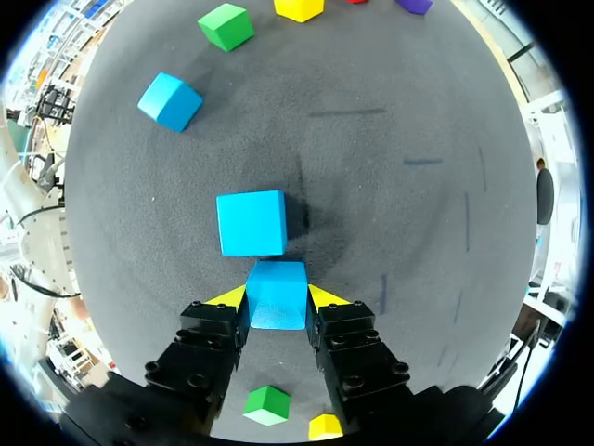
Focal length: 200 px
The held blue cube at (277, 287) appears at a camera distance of 3.5 inches.
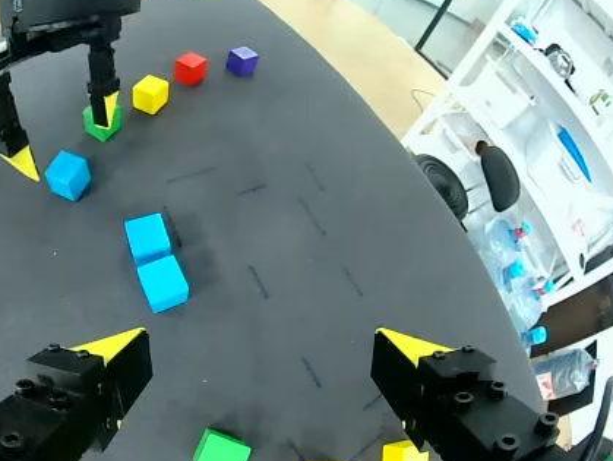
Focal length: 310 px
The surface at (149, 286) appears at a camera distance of 7.6 inches.
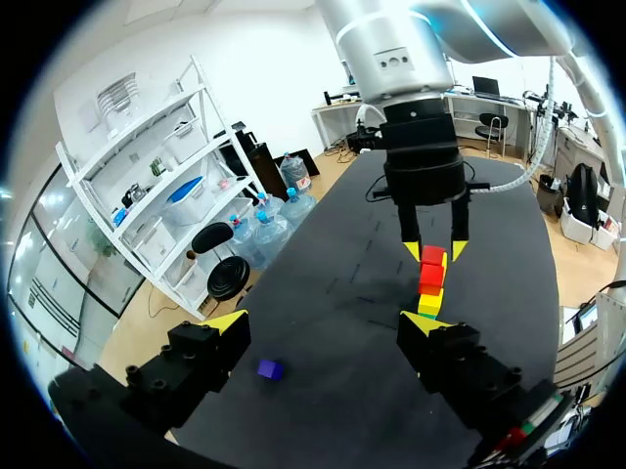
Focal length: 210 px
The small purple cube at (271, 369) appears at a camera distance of 11.3 inches.
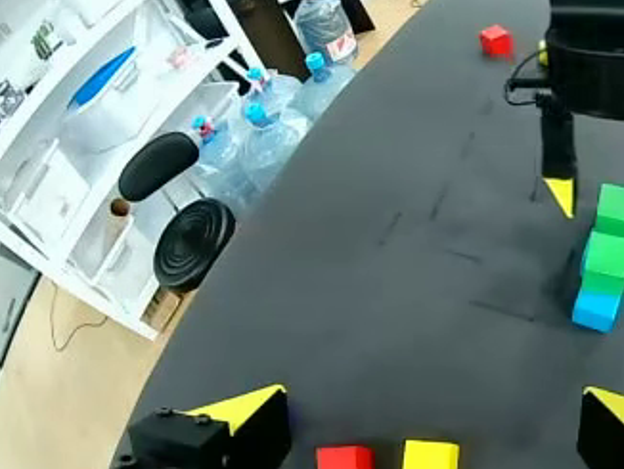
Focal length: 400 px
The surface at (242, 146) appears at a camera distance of 50.9 inches.
